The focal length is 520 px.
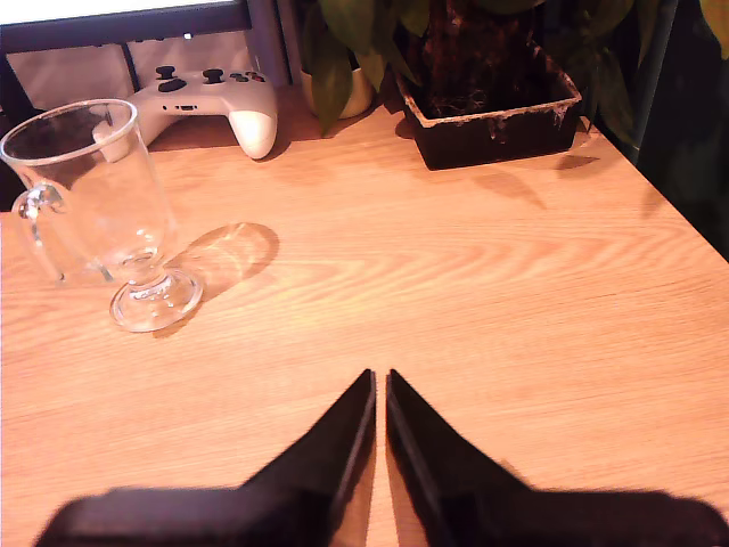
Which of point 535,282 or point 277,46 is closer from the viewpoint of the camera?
point 535,282

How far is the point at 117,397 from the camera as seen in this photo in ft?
0.881

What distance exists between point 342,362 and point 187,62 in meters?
0.420

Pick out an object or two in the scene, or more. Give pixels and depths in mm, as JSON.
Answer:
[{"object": "game controller", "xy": [218, 103], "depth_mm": 448}]

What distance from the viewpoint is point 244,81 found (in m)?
0.462

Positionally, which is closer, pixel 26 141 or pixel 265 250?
pixel 26 141

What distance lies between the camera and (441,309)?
0.292 meters

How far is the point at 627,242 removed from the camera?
0.319 m

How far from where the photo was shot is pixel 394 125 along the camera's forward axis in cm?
47.5

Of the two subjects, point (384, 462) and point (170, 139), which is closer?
point (384, 462)

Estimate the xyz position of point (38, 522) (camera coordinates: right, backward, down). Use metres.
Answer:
(-0.143, -0.221, 0.107)

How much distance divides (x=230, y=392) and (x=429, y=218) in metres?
0.178

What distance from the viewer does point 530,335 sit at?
271mm

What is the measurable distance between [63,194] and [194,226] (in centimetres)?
14.5

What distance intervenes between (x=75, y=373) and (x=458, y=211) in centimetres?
25.5

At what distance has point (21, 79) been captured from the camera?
0.544 meters

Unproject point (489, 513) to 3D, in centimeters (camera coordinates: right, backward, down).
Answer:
(1.2, -5.4, 2.5)

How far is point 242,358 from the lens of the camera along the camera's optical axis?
0.280 m
